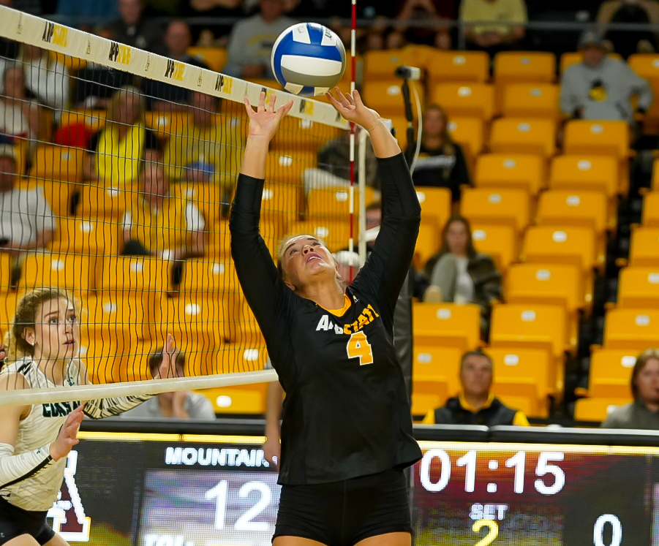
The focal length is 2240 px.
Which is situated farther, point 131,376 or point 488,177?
point 488,177

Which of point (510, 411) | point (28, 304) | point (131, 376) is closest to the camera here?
point (28, 304)

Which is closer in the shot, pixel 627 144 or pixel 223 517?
pixel 223 517

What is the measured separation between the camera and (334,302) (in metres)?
8.17

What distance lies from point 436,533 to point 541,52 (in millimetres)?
14137

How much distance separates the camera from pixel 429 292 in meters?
17.9

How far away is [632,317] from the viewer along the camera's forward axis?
17.4m

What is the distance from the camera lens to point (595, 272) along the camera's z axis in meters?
19.4

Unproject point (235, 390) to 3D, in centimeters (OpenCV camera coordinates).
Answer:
(-70, 88, 1667)

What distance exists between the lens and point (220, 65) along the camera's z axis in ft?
80.5

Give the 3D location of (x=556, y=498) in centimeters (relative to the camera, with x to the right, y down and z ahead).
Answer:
(112, 112, 1107)

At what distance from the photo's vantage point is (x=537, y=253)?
19.1 meters

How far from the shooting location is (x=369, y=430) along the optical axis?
7.69m

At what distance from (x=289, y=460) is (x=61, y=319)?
5.10 ft

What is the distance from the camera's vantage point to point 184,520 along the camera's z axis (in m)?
11.3

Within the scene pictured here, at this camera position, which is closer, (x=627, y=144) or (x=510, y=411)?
(x=510, y=411)

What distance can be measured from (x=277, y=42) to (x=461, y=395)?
15.1 ft

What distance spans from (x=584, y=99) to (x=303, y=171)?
4.74 meters

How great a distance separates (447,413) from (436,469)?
243 cm

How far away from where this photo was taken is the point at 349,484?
7621 millimetres

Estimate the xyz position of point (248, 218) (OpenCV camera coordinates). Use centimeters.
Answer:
(-28, -19, 777)

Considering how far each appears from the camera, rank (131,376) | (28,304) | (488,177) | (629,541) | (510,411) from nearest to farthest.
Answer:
(28,304), (629,541), (510,411), (131,376), (488,177)

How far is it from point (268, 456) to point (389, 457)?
196 cm
